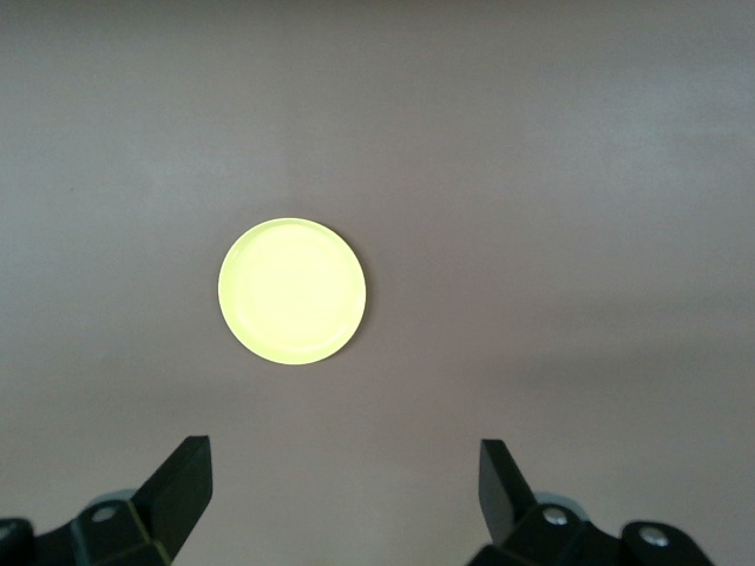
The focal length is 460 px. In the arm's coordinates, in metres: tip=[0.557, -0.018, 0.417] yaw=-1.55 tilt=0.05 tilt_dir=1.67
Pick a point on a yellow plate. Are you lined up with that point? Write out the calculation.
Yellow plate: at (291, 289)
Going straight down, the gripper lands at: (386, 292)
Offset right in the image: about -0.118 m
Offset up in the image: about 0.005 m
Image right, in the arm's axes = (cos(yaw), sin(yaw)) = (cos(-1.55), sin(-1.55)) = (0.021, -1.000)
Image up, in the arm's axes = (-sin(yaw), cos(yaw)) = (1.000, 0.021)
Move = offset right * image right + offset up * image up = -0.118 * (0.021, -1.000) + 0.005 * (1.000, 0.021) = (0.003, 0.118) m
Goal = tip + move = (0.557, -0.018) + (0.003, 0.118) = (0.560, 0.100) m
Distance to move = sqrt(0.003^2 + 0.118^2) = 0.118 m
Lined up (within 0.02 m)? 0.118 >= 0.02, so no
